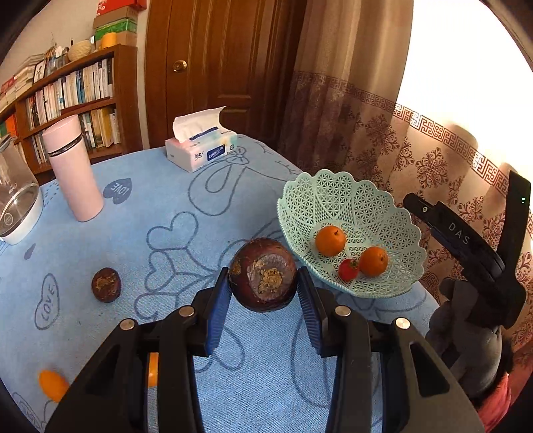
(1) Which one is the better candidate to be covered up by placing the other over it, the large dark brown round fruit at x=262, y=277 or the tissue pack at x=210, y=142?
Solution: the large dark brown round fruit
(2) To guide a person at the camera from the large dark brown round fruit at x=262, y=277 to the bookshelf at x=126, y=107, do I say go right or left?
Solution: left
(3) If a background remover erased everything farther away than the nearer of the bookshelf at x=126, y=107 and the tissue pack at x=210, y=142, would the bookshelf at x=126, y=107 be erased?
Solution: yes
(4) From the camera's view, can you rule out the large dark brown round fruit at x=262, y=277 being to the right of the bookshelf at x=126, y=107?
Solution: no
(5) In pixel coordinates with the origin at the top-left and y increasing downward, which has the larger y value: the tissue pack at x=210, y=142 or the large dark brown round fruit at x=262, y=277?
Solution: the large dark brown round fruit
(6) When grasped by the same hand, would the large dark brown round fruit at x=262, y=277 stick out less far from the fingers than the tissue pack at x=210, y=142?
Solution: yes
